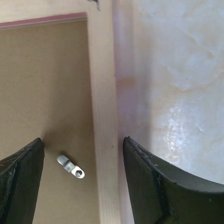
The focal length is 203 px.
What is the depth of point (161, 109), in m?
0.143
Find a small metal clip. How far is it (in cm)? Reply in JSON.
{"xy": [70, 165], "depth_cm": 16.1}
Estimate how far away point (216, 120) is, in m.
0.138
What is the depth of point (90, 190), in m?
0.163
